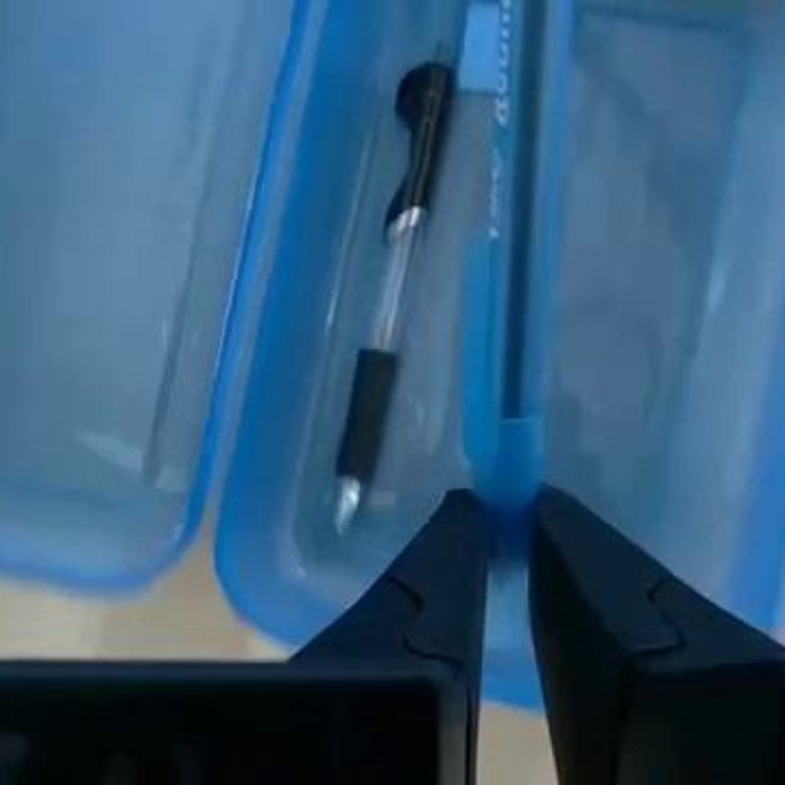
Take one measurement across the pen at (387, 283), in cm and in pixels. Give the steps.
True size ≈ 13.8 cm
Edges: (338, 530), (431, 62)
Size in the image = √((431 - 338)² + (530 - 62)²) = 477 px
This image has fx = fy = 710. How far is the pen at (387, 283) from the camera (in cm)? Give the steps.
Distance from the camera = focal length × true size / size in the image = 710 × 13.8 / 477 = 20.5 cm
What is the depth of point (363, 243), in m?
0.21
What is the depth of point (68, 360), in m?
0.21
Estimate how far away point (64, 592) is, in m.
0.21
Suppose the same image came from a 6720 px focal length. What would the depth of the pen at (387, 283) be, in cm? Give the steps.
Distance from the camera = focal length × true size / size in the image = 6720 × 13.8 / 477 = 194.4 cm
